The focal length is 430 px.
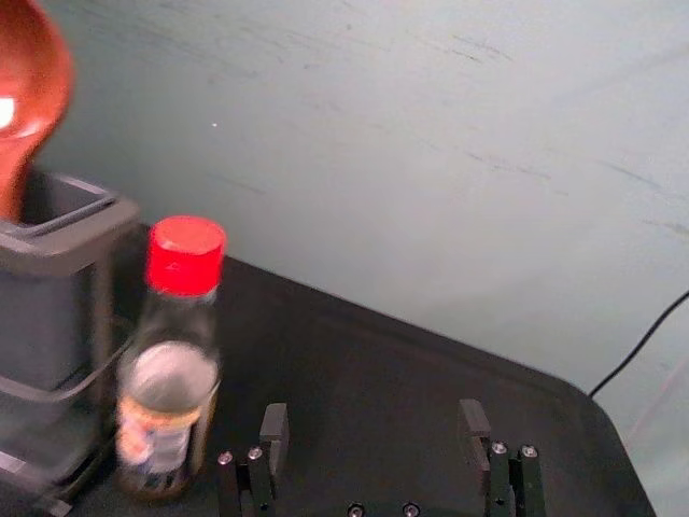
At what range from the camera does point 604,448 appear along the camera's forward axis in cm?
39.9

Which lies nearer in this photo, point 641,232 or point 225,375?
point 225,375

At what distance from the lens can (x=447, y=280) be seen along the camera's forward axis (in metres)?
0.770

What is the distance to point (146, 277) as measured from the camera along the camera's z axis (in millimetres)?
408

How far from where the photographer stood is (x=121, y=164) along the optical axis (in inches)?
30.80

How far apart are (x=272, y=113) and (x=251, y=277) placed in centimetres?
34.8

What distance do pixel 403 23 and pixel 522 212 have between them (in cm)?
34.4

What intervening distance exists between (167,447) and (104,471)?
6.5 cm

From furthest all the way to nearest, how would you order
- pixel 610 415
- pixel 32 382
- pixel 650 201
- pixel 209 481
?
pixel 610 415 → pixel 650 201 → pixel 209 481 → pixel 32 382

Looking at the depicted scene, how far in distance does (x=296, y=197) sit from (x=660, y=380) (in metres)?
0.734

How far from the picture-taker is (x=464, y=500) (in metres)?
0.312

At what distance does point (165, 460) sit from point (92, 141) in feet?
2.407

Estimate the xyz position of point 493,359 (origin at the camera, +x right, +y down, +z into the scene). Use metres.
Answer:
(0.163, 0.108, 0.460)

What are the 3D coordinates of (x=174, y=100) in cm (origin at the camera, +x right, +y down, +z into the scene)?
(-28.4, -26.7, 70.8)

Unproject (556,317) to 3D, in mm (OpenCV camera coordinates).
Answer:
(383, 104, 762)

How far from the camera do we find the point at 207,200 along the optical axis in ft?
2.575

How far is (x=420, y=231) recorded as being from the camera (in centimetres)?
73.6

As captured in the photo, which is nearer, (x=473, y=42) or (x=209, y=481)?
(x=209, y=481)

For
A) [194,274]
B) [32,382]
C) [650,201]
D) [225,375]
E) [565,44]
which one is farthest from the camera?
[650,201]

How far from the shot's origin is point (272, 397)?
1.090 feet

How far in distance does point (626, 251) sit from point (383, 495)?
60.6 centimetres

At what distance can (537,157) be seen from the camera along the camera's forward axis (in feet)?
2.116

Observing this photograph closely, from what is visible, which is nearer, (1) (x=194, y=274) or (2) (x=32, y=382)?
(1) (x=194, y=274)
